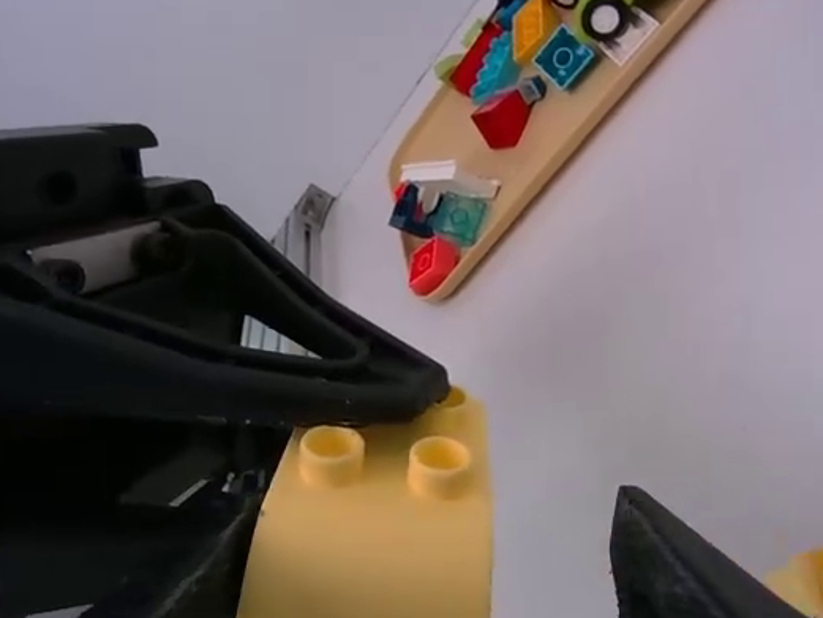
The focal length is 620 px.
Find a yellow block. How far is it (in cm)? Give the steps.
Position in the image: (368, 569)
Edge pixels: (256, 528), (492, 528)
Size in the image = 492 − 256 = 236 px
Actual size ≈ 3.0 cm
Depth = focal length × actual size ÷ size in the image = 620 × 3.0 ÷ 236 = 7.9 cm
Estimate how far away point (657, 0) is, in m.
0.38
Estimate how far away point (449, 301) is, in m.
0.46
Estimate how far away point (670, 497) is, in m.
0.25
